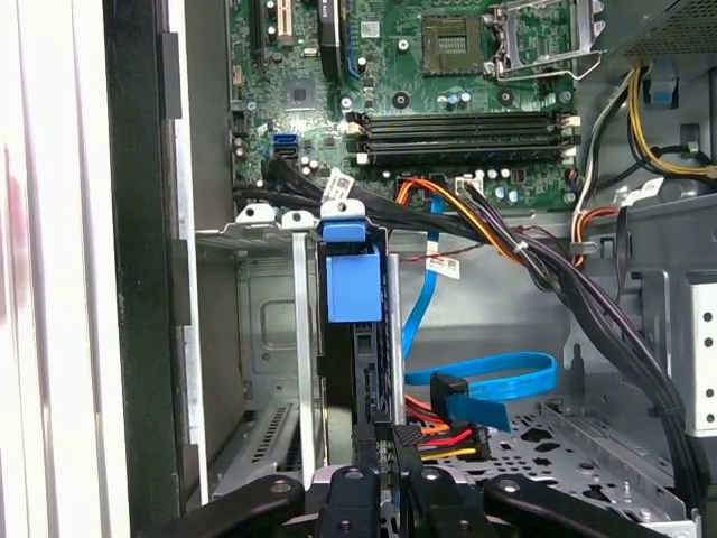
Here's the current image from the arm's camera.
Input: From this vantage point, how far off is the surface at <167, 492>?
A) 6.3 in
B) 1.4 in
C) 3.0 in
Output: A
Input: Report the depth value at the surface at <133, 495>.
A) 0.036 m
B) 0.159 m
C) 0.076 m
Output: B
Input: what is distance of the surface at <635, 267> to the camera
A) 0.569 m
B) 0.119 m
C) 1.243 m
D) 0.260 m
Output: D
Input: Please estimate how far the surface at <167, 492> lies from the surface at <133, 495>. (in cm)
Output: 1.2 cm
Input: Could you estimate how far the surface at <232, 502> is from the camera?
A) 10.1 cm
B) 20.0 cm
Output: A
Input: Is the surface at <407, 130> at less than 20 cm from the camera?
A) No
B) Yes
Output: A
